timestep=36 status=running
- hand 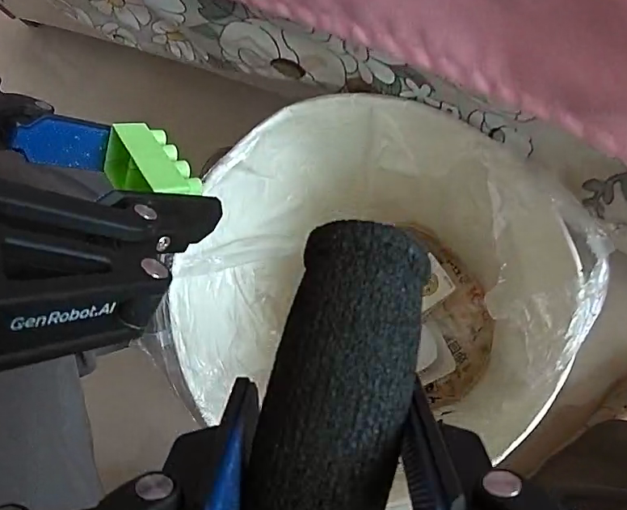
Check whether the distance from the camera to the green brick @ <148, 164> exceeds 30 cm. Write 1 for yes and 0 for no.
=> 0
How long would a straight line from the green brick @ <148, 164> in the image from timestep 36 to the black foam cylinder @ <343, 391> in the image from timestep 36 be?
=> 10.5 cm
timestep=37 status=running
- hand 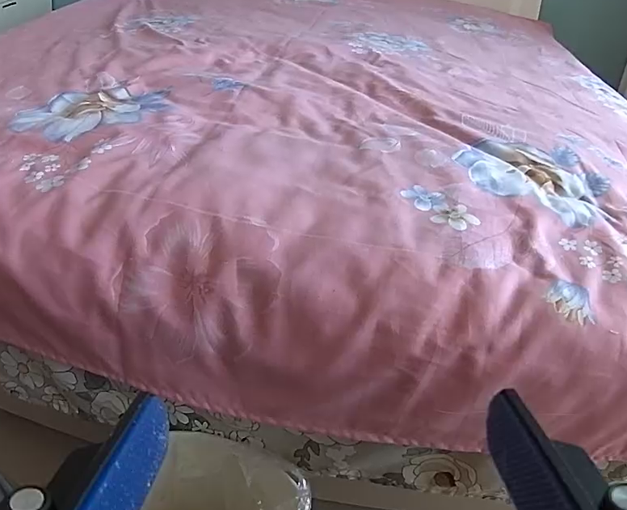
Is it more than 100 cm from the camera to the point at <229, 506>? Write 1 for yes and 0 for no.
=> 0
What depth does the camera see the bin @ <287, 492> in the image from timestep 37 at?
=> 49.0 cm
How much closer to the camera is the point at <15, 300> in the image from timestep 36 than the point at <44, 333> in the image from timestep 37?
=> 36.8 cm
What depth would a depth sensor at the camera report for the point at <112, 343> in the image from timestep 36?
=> 10.4 cm
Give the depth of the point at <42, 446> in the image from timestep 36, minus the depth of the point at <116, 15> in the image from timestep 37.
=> -105.0 cm
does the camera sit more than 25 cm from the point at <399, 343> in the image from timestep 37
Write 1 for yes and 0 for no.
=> 1
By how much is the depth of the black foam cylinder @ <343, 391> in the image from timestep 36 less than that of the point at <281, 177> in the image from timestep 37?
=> 40.3 cm
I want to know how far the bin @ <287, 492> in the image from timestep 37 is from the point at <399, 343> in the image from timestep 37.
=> 22.7 cm
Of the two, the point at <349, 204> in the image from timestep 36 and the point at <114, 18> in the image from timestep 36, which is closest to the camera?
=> the point at <114, 18> in the image from timestep 36
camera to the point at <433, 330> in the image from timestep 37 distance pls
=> 39.6 cm
